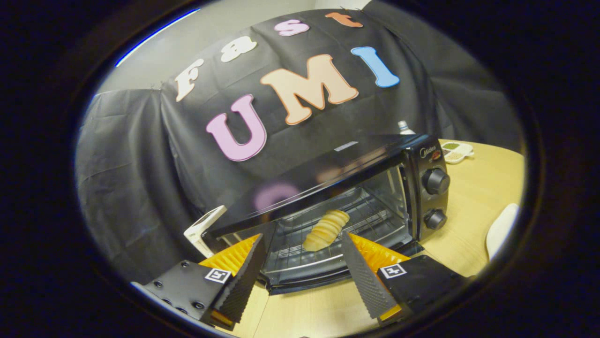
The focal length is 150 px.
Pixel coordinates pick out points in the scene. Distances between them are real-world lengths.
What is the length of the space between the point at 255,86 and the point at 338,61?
1.333 feet

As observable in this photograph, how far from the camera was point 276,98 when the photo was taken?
571mm

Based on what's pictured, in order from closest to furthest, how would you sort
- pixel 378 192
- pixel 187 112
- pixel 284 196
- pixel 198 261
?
pixel 284 196 → pixel 378 192 → pixel 198 261 → pixel 187 112

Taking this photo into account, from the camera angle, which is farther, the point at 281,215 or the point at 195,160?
the point at 195,160

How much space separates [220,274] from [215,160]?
73.1 centimetres

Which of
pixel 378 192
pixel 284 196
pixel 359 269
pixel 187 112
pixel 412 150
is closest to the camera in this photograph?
pixel 359 269

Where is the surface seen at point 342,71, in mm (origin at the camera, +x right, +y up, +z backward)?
(174, 539, -523)

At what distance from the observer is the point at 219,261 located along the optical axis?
81mm

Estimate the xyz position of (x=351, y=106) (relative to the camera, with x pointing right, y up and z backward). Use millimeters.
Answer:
(203, 335, -575)

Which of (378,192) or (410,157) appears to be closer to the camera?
(410,157)

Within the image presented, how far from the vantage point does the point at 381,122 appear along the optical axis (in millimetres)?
591

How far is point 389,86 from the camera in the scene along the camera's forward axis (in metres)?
0.534

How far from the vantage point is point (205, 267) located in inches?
2.48

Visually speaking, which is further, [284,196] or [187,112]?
[187,112]

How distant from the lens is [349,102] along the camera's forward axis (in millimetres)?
569

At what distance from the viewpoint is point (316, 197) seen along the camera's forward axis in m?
0.149

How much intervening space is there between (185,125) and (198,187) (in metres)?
0.415

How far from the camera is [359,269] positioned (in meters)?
0.084

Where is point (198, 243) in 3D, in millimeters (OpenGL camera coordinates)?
(-325, -242, -347)

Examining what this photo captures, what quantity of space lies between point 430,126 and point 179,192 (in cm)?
141.7

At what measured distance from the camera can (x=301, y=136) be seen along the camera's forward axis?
0.617 meters

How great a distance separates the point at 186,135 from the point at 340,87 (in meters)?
0.833

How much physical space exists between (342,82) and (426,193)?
629 millimetres
